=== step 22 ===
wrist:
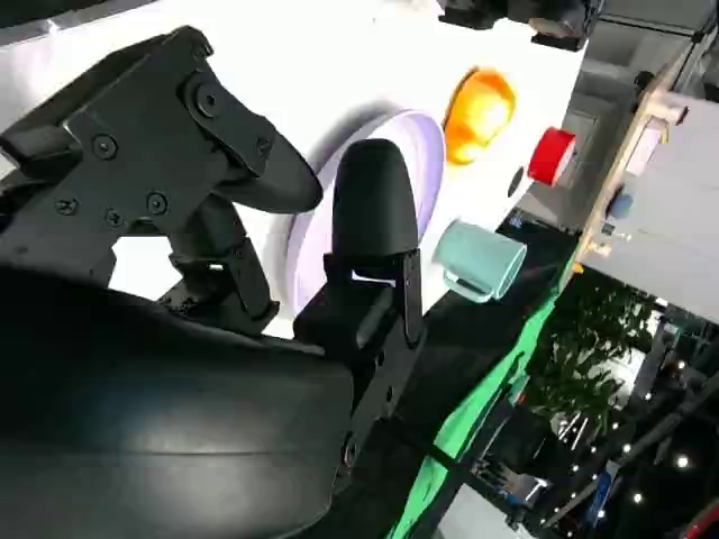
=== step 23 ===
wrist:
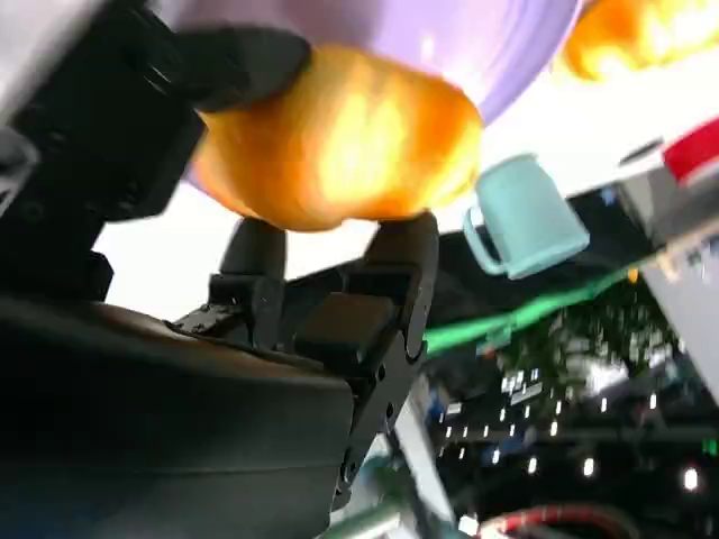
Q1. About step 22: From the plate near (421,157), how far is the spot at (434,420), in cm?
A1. 67.9 cm.

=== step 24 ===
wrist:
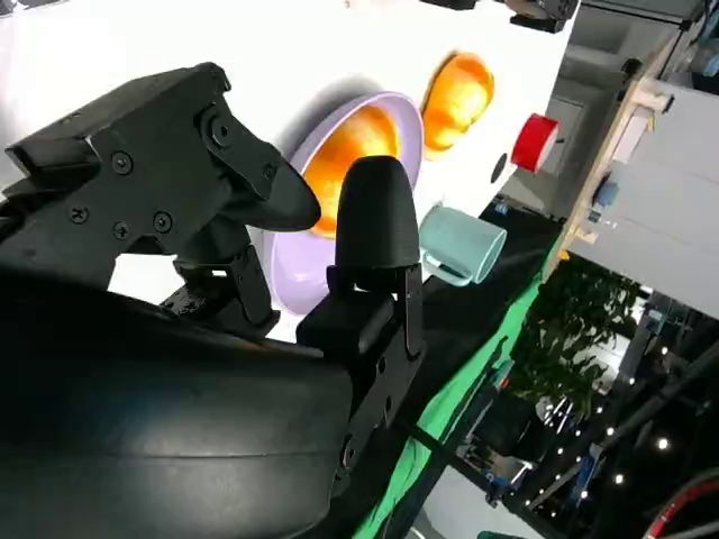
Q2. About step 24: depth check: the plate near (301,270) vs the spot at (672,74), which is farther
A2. The spot at (672,74).

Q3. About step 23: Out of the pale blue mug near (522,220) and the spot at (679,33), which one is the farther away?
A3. The pale blue mug near (522,220).

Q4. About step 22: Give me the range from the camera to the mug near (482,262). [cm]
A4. 54.7 cm.

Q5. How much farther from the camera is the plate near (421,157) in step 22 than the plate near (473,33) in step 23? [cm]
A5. 17.4 cm.

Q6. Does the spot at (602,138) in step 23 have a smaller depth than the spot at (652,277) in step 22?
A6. Yes.

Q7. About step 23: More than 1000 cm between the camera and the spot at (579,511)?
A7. No.

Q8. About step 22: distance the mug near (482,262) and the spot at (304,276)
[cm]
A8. 29.3 cm.

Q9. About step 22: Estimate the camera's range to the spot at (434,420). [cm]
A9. 92.2 cm.

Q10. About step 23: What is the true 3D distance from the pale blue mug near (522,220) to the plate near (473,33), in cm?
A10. 20.8 cm.

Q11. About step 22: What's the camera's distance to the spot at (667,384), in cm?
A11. 438.9 cm.

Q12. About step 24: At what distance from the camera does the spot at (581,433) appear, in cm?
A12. 447.1 cm.

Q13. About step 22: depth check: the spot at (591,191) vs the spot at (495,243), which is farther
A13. The spot at (591,191).

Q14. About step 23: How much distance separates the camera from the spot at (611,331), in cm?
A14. 389.8 cm.

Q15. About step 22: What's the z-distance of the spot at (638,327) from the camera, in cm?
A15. 391.2 cm.

